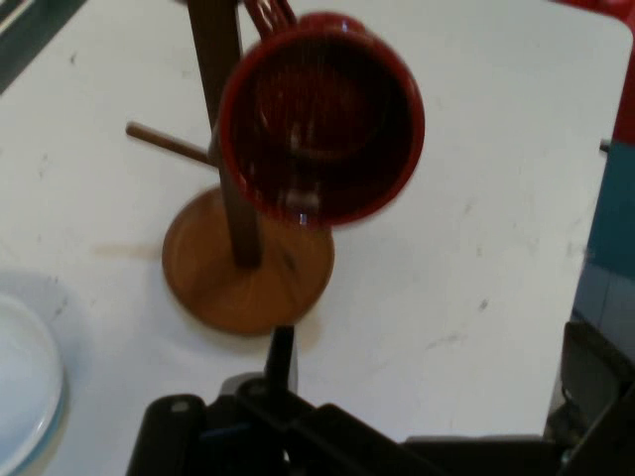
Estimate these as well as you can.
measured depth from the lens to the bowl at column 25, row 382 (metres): 0.47
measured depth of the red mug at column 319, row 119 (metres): 0.36
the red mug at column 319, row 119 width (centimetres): 10
